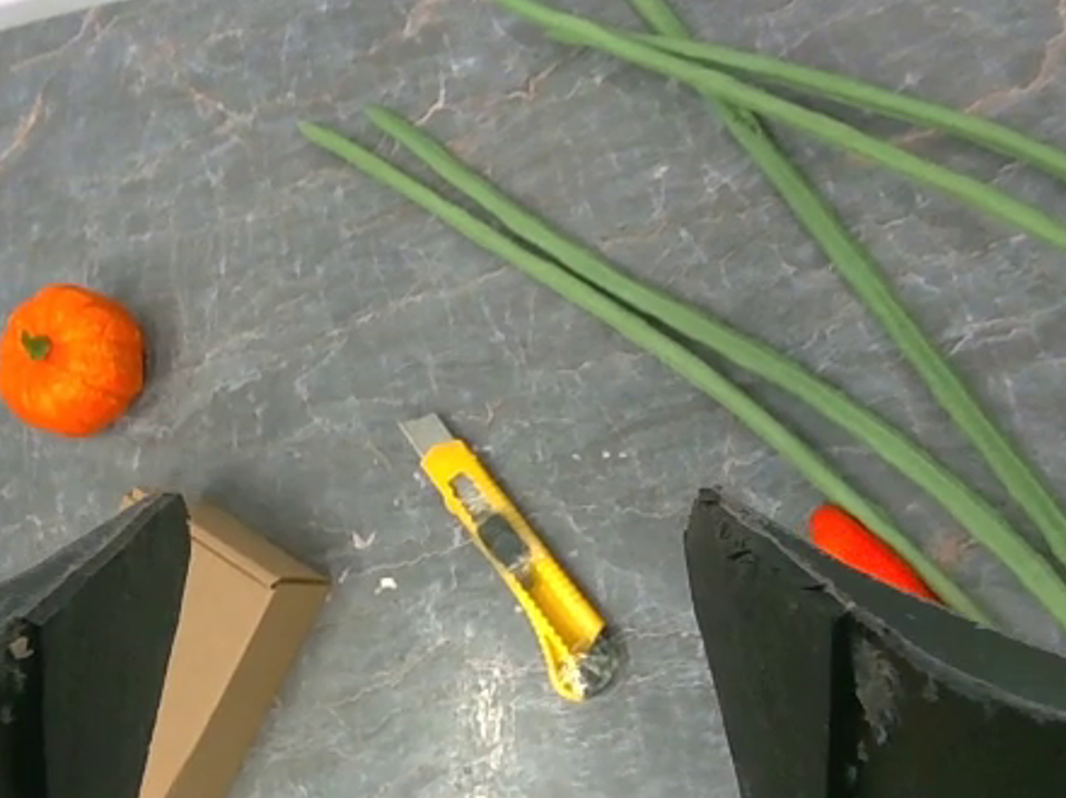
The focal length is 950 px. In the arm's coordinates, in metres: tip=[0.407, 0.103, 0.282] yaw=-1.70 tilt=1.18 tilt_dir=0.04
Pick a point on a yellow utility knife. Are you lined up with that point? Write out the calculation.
Yellow utility knife: pixel (583, 658)
Spot straight below the gripper: (685, 600)
Error right in the picture ~ -0.041 m
Error up in the picture ~ -0.023 m
Picture right, in the arm's axes = (cos(yaw), sin(yaw)) = (cos(-1.70), sin(-1.70)) = (-0.129, -0.992)
Picture up, in the arm's axes = (-sin(yaw), cos(yaw)) = (0.992, -0.129)
Move = error right * picture right + error up * picture up = -0.041 * (-0.129, -0.992) + (-0.023) * (0.992, -0.129) = (-0.018, 0.044) m
New position = tip + move = (0.407, 0.103) + (-0.018, 0.044) = (0.389, 0.147) m
Distance to move = sqrt((-0.018)**2 + 0.044**2) = 0.048 m
Lined up (within 0.02 m)? 0.048 >= 0.02, so no
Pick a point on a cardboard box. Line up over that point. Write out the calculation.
Cardboard box: pixel (250, 598)
Spot straight below the gripper: (685, 600)
Error right in the picture ~ -0.176 m
Error up in the picture ~ 0.004 m
Picture right, in the arm's axes = (cos(yaw), sin(yaw)) = (cos(-1.70), sin(-1.70)) = (-0.129, -0.992)
Picture up, in the arm's axes = (-sin(yaw), cos(yaw)) = (0.992, -0.129)
Move = error right * picture right + error up * picture up = -0.176 * (-0.129, -0.992) + 0.004 * (0.992, -0.129) = (0.027, 0.174) m
New position = tip + move = (0.407, 0.103) + (0.027, 0.174) = (0.434, 0.277) m
Distance to move = sqrt(0.027**2 + 0.174**2) = 0.176 m
Lined up before moving (within 0.02 m)? 0.176 >= 0.02, so no
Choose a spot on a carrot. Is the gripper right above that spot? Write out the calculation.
Carrot: pixel (842, 533)
Spot straight below the gripper: (685, 600)
Error right in the picture ~ 0.063 m
Error up in the picture ~ 0.022 m
Picture right, in the arm's axes = (cos(yaw), sin(yaw)) = (cos(-1.70), sin(-1.70)) = (-0.129, -0.992)
Picture up, in the arm's axes = (-sin(yaw), cos(yaw)) = (0.992, -0.129)
Move = error right * picture right + error up * picture up = 0.063 * (-0.129, -0.992) + 0.022 * (0.992, -0.129) = (0.014, -0.065) m
New position = tip + move = (0.407, 0.103) + (0.014, -0.065) = (0.421, 0.038) m
Distance to move = sqrt(0.014**2 + (-0.065)**2) = 0.066 m
Lined up (within 0.02 m)? 0.066 >= 0.02, so no
